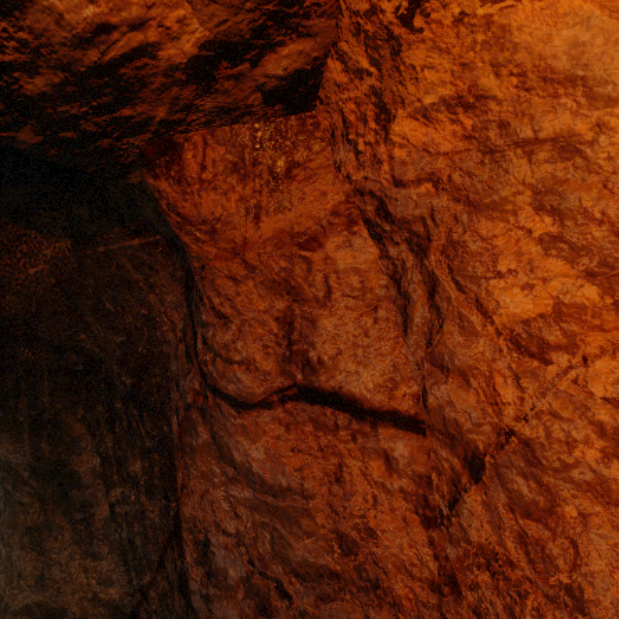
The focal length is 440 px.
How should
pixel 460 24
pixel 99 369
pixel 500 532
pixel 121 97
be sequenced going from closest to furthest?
pixel 460 24 < pixel 500 532 < pixel 121 97 < pixel 99 369

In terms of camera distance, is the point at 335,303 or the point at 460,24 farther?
the point at 335,303

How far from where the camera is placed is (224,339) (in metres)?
1.99

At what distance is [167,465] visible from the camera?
8.20ft

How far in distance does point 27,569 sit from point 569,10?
3865 millimetres

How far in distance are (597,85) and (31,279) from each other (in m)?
2.84

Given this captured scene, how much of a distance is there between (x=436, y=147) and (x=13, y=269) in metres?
2.41

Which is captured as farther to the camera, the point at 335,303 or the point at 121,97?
the point at 335,303

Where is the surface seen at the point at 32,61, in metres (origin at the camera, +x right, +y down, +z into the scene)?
(-0.81, -0.73, 1.30)

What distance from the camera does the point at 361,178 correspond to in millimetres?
1625

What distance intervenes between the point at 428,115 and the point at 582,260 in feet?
2.10

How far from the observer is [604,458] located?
108 cm

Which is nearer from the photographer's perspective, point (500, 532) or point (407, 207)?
point (500, 532)

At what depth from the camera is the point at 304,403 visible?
175 cm

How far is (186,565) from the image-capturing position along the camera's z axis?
7.62 feet

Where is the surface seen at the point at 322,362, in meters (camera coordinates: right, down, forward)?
(0.06, 0.20, 1.74)

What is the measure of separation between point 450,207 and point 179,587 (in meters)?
2.26

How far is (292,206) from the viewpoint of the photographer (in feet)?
5.82

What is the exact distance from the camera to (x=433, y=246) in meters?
1.46

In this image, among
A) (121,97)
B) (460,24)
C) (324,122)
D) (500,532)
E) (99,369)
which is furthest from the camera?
(99,369)

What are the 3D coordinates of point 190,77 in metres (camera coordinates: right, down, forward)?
(-0.40, -0.79, 1.46)

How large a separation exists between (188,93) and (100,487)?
239cm

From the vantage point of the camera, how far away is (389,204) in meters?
1.58
